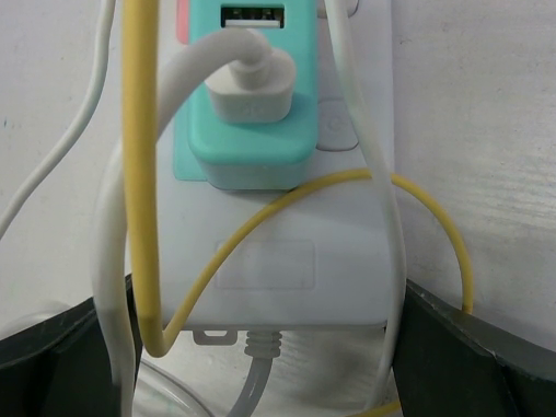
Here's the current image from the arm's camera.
Is pixel 26,229 more than 10 cm from where the picture was taken? Yes or no?
yes
Hey, which is nearer the camera, pixel 474,238 or pixel 73,413?
pixel 73,413
By what amount is pixel 2,244 deeper than pixel 466,227? Roughly is fine.
14 cm
depth of pixel 31,215
Roughly is fine.
26 cm
distance camera pixel 39,152
Roughly is fine.
26 cm
Give me the direct distance from pixel 466,227 to pixel 31,215. Roughly is fine.
25 cm
